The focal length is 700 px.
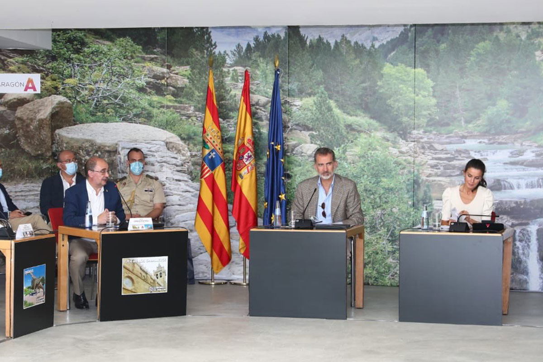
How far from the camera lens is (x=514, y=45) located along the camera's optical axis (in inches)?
304

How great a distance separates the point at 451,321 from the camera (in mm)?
5680

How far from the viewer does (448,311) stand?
18.7 ft

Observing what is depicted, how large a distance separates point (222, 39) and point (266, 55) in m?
0.56

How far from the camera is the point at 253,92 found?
8203 millimetres

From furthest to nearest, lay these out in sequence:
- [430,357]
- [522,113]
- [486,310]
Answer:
1. [522,113]
2. [486,310]
3. [430,357]

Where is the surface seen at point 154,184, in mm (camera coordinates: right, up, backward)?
(-1319, -43, -7914)

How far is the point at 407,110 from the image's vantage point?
7.95 m

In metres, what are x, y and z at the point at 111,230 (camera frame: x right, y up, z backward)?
(-1.32, -0.40, -5.81)

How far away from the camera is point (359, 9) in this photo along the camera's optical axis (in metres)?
6.93

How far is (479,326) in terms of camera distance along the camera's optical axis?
5574 mm

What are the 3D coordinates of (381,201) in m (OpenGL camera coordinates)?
(1.24, -0.23, -7.99)

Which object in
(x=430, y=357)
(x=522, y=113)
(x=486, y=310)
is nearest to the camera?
(x=430, y=357)

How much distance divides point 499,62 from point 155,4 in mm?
3783

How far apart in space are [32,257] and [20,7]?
2.85 metres

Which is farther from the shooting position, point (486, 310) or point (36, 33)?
point (36, 33)

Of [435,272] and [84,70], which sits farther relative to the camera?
[84,70]

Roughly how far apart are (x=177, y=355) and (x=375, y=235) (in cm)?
383

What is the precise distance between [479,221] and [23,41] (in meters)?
5.46

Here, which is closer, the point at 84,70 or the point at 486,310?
the point at 486,310

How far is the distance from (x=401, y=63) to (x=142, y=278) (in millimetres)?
3925

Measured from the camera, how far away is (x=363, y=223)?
6.67 m

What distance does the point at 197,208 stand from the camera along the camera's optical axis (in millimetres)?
7891
